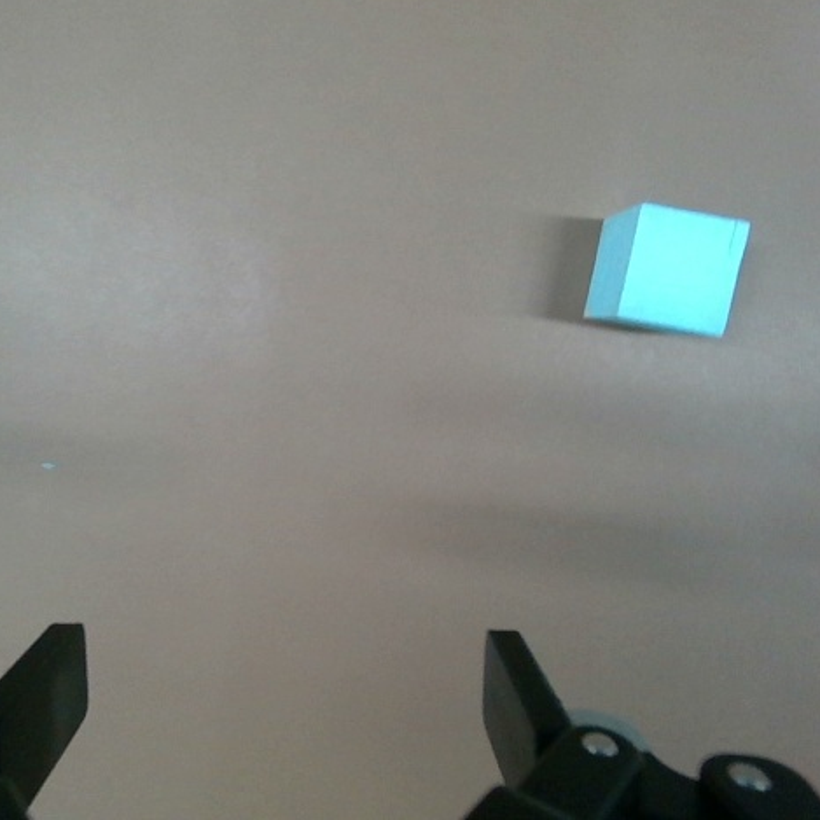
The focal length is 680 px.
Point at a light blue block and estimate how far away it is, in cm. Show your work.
Pixel: (667, 261)
Edge pixels: (597, 256), (734, 282)
Size in pixels = √((734 - 597)² + (282 - 256)²) = 139 px
Physical size ≈ 7.7 cm
Distance = focal length × physical size / size in pixels = 680 × 7.7 / 139 = 37.7 cm
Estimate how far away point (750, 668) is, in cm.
44.6
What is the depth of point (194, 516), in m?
0.452
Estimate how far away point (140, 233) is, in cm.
43.4
